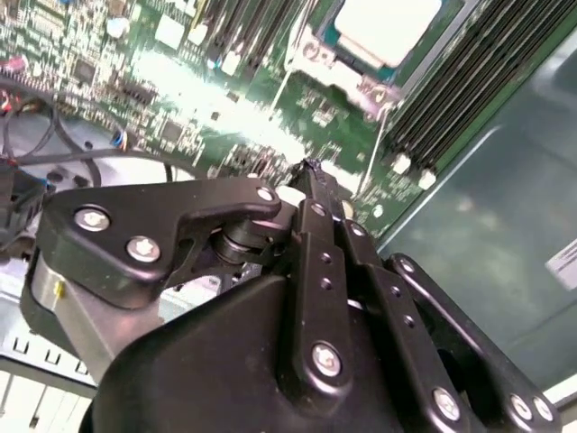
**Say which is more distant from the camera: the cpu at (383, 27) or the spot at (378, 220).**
The spot at (378, 220).

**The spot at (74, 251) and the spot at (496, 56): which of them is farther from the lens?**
The spot at (496, 56).

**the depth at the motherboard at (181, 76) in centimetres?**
Roughly 21.0 centimeters.

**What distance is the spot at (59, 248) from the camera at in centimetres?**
Roughly 6.8 centimeters.

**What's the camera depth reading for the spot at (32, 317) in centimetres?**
Roughly 8.1 centimeters.

